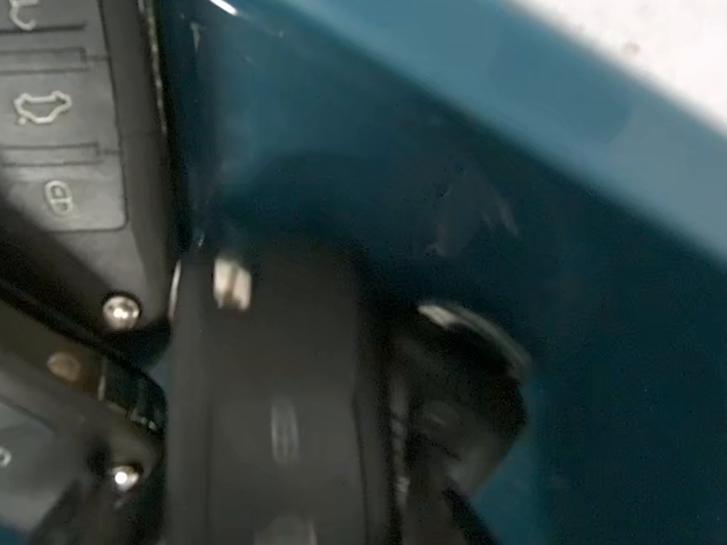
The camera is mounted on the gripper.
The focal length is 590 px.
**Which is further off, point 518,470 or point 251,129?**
point 518,470

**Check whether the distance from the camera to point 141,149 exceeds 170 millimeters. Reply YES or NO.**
NO

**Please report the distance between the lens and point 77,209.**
80 millimeters

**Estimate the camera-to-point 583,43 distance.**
95 millimeters

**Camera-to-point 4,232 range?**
81 millimeters

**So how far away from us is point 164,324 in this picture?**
93 millimeters

